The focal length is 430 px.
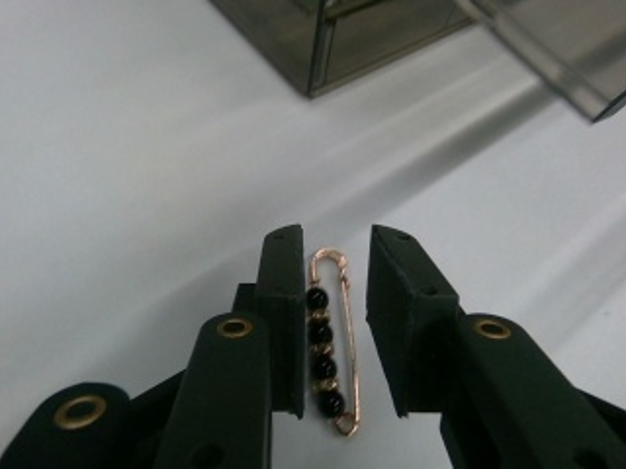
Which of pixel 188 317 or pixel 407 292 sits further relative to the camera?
pixel 188 317

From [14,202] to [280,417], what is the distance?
0.113 metres

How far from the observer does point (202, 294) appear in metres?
0.134

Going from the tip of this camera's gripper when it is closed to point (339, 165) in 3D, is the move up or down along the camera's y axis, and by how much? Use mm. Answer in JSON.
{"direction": "up", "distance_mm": 34}

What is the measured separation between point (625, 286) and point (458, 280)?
0.062 m

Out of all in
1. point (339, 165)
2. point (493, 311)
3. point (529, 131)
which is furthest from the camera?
point (529, 131)

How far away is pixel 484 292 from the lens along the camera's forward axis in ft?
0.480

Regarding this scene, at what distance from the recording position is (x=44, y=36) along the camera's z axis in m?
0.175

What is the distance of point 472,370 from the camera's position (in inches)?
2.54

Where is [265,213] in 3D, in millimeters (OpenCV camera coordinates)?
(-17, -7, 150)

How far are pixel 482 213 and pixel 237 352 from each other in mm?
125

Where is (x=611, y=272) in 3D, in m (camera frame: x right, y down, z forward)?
(0.108, 0.014, 0.156)

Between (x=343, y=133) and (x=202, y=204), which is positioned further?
(x=343, y=133)

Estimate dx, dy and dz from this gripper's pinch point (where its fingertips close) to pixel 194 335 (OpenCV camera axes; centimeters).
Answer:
(-4.2, 2.3, 1.4)

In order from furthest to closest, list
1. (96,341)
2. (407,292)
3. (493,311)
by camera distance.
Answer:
(493,311), (96,341), (407,292)

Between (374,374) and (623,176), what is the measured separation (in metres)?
0.137

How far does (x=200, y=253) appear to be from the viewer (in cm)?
14.0

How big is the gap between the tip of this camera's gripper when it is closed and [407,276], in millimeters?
35

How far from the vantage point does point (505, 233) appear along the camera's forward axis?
0.520 ft

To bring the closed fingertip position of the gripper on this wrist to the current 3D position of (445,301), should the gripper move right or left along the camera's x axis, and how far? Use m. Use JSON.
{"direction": "right", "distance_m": 0.017}

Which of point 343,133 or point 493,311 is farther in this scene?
point 343,133

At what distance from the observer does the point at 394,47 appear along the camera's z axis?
0.602ft

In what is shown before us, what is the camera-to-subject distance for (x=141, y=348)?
0.405 ft

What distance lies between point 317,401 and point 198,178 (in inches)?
3.39

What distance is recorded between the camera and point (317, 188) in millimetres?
158

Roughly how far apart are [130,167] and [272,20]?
7.7cm

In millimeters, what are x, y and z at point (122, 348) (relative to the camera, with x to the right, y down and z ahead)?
(-56, 34, 123)
